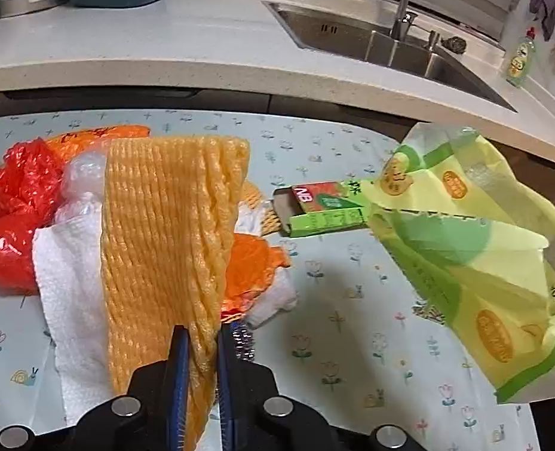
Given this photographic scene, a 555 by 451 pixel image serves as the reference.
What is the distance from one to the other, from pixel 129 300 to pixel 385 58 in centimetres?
105.6

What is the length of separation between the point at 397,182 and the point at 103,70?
0.430 m

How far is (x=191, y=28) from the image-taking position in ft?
1.856

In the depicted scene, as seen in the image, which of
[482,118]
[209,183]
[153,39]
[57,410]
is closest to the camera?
[209,183]

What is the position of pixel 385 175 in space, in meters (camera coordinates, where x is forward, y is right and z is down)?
(0.181, 0.055, -0.025)

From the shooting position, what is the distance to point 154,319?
4.84 inches

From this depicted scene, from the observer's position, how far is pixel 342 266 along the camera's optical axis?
1.108ft

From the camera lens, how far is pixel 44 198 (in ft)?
0.900

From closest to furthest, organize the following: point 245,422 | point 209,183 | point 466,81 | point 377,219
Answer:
point 245,422 < point 209,183 < point 377,219 < point 466,81

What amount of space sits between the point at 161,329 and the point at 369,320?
22.0 cm

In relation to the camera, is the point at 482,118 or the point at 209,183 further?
the point at 482,118

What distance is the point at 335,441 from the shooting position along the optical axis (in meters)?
0.066

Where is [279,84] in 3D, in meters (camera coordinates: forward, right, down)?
(0.499, 0.009, -0.200)

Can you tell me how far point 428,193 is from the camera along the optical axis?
0.583 feet

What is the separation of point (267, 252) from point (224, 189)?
5.40 inches

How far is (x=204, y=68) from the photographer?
0.462m

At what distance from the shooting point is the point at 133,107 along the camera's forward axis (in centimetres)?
47.7

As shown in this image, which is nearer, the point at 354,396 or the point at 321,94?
the point at 354,396

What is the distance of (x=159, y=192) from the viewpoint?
0.376 ft

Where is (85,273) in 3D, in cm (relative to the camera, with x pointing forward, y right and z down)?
(21.0, -12.1, 3.1)

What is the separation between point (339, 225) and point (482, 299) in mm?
226

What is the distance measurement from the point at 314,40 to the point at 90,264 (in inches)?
36.34

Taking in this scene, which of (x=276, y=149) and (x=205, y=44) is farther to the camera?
(x=205, y=44)
